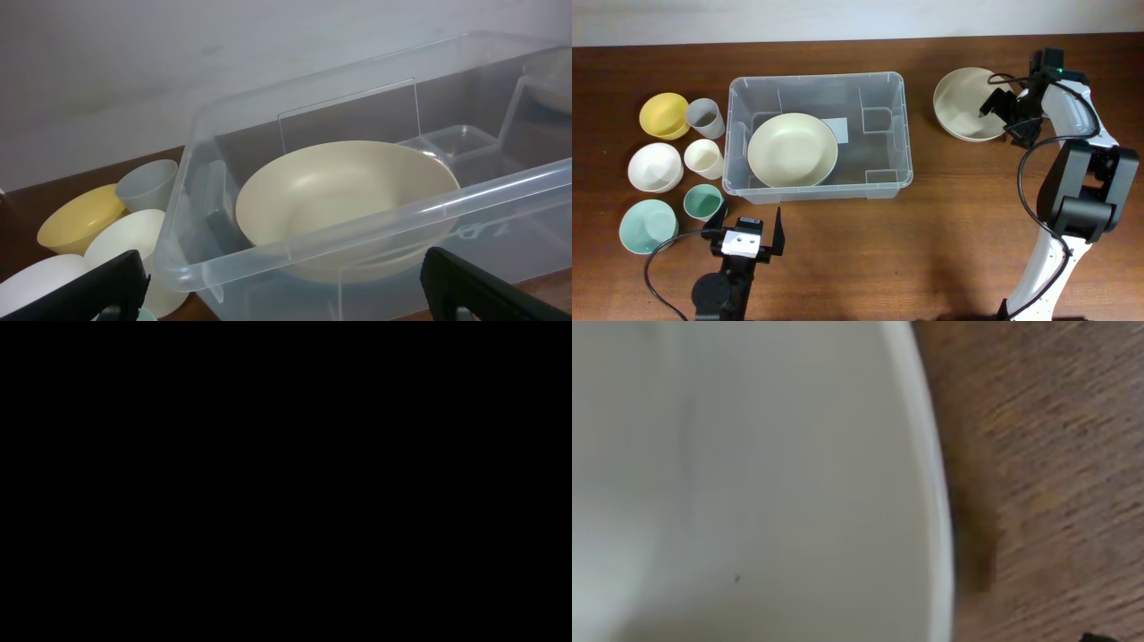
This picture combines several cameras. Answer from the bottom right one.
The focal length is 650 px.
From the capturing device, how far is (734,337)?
0.104 m

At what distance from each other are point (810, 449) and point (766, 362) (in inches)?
0.67

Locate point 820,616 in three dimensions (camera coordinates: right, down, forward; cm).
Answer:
(-0.8, 2.6, 12.6)

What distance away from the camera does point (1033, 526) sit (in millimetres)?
115

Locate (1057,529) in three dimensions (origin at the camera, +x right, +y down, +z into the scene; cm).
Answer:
(3.2, 0.8, 11.5)

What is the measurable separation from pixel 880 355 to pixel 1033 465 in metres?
0.030

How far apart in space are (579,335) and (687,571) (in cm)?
5.0

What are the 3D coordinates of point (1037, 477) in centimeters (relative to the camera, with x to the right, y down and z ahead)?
(2.8, -0.1, 11.1)

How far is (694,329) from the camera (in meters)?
0.104

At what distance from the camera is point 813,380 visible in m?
0.106

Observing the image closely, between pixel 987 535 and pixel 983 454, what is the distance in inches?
0.60

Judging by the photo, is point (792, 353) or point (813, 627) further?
point (813, 627)

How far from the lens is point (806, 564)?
122 mm

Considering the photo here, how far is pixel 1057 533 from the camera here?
0.115 meters

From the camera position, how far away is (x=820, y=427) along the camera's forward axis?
0.360ft

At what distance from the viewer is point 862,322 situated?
101 millimetres

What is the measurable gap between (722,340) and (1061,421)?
55mm

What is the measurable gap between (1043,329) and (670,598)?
0.278 feet

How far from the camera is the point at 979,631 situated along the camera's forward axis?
0.125 metres
